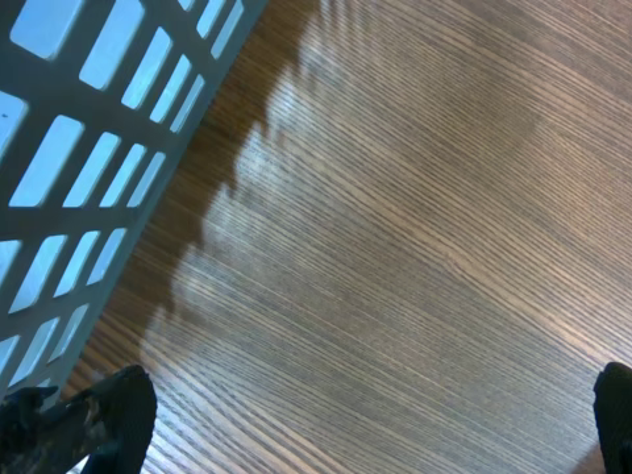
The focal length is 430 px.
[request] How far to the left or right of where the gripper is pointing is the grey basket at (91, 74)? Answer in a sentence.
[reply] With respect to the gripper tips, the lateral displacement of the grey basket at (91, 74) is 8.8 centimeters to the left.
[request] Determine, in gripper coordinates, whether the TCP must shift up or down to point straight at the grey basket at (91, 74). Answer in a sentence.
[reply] In the gripper's own frame, pointing straight at the grey basket at (91, 74) requires the gripper to move up.
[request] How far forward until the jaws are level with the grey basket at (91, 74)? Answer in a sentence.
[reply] In the pointing direction, the distance still to close between the jaws and the grey basket at (91, 74) is 6.9 centimeters.
